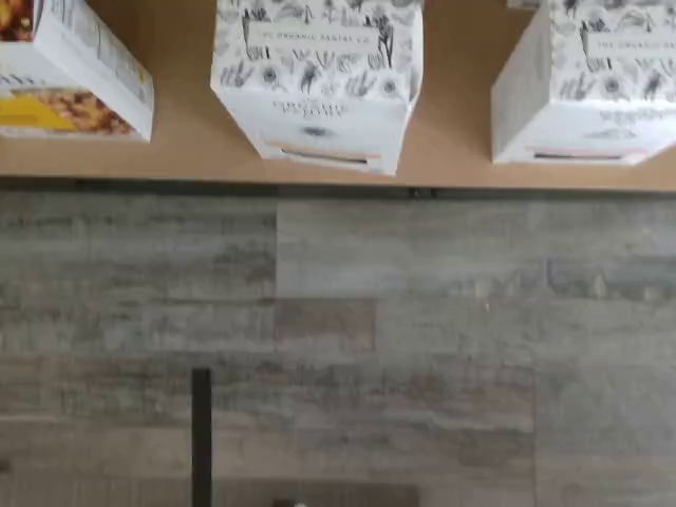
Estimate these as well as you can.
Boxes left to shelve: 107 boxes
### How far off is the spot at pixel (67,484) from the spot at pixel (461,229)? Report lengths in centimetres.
45.2 centimetres

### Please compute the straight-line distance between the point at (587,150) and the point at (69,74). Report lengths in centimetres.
They're about 36.9 centimetres apart.

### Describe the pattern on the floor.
grey wood-grain planks

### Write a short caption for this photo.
Food boxes on a shelf edge

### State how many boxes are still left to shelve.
107 boxes

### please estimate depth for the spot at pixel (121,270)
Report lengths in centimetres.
That's 62.8 centimetres.

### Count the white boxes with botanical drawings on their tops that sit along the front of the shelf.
There are two of them.

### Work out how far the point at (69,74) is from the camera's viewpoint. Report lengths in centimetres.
Estimated at 40.9 centimetres.

